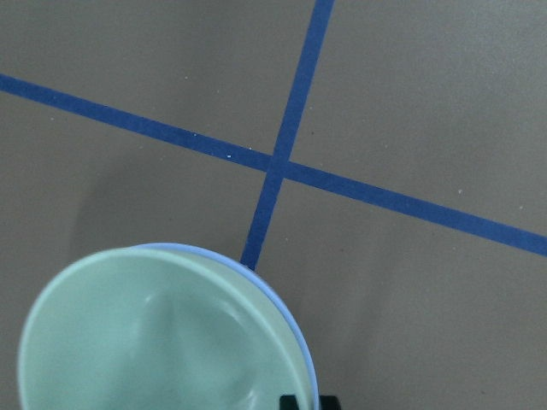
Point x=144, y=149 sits 23.3 cm from the camera.
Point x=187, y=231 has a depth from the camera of 23.0 cm.
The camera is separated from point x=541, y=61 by 20.6 cm.
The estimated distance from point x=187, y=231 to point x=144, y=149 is 5.5 cm.
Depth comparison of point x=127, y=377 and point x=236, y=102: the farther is point x=236, y=102.
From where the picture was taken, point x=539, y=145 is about 20.7 cm away.
